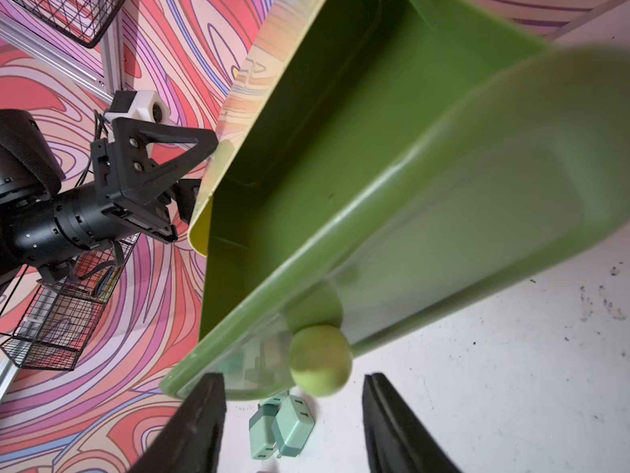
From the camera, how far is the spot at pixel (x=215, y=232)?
Approx. 225 mm.
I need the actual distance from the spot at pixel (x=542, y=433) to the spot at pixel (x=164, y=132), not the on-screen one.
Approx. 334 mm.
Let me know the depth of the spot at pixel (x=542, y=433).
Approx. 175 mm.
